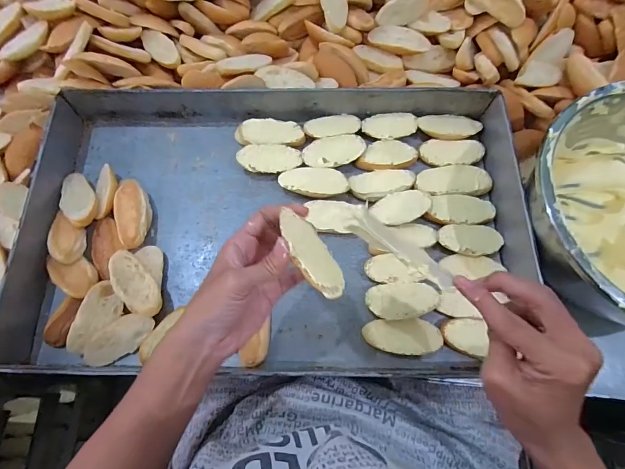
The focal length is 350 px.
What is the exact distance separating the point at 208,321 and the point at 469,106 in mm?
452

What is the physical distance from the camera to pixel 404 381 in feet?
1.553

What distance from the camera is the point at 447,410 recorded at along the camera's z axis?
429 millimetres

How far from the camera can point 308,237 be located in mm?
297

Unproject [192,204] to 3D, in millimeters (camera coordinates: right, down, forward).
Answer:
(-169, -42, 487)

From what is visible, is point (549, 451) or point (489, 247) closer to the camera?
point (549, 451)

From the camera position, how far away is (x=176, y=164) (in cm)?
50.2

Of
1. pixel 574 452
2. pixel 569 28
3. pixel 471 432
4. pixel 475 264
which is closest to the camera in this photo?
pixel 574 452

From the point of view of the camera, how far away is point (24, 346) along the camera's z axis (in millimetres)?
401

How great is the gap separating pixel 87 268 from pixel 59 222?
7.4cm

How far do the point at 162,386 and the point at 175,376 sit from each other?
1.3 centimetres

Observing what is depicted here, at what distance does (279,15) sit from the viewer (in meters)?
0.530

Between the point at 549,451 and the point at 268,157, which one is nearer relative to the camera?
the point at 549,451

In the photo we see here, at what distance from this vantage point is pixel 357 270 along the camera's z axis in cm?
46.2

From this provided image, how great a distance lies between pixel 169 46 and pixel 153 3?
0.202 ft

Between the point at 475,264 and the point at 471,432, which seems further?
the point at 475,264

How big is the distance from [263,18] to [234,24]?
4.8cm

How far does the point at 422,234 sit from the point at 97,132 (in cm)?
49.1

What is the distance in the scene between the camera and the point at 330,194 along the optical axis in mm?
469

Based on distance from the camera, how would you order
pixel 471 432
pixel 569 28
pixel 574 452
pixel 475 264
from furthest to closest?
pixel 569 28, pixel 475 264, pixel 471 432, pixel 574 452

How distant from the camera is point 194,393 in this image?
290 millimetres

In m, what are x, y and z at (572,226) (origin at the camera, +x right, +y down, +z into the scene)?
(0.346, -0.010, 0.485)
